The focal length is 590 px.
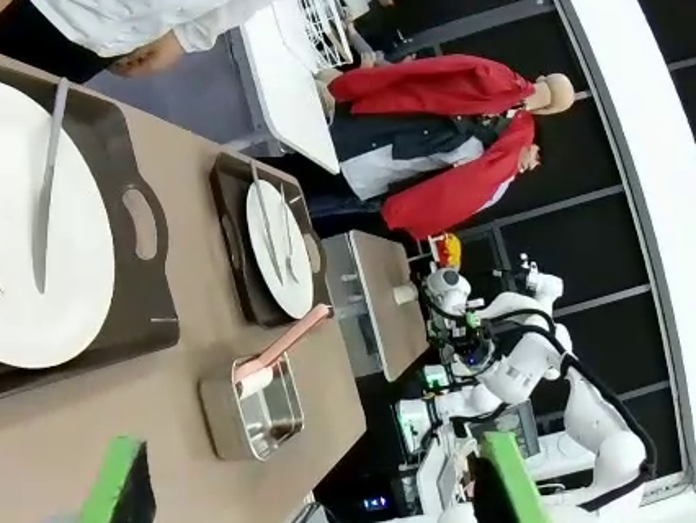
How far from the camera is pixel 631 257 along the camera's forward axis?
13.723ft

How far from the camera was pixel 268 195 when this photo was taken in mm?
1040

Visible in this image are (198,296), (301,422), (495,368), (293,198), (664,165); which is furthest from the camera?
(664,165)

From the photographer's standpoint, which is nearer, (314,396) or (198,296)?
(198,296)

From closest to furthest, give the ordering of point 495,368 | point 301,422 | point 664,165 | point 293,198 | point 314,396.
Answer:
point 301,422
point 314,396
point 293,198
point 495,368
point 664,165

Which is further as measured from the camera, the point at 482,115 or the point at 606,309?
the point at 606,309

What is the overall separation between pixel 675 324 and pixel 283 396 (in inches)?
156.45

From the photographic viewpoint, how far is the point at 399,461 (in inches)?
81.62

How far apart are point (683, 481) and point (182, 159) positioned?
15.082 feet

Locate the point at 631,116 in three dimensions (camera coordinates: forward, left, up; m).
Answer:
(4.061, -2.150, 1.098)

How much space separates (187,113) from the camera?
2.73 meters

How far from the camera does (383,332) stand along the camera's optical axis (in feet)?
6.97

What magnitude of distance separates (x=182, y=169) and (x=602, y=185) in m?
4.11

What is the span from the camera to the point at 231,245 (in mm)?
875

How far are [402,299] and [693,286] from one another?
264.9cm

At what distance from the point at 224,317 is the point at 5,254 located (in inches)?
15.45

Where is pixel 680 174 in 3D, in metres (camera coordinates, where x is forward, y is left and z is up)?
(3.943, -2.494, 0.667)

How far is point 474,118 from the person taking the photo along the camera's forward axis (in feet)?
6.66

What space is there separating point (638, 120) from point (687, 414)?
2.23 meters

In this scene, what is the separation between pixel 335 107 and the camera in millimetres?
2204

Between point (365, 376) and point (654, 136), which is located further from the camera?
point (654, 136)

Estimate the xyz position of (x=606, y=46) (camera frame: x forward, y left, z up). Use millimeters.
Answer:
(4122, -2027, 1671)

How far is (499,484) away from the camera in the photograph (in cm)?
12.8
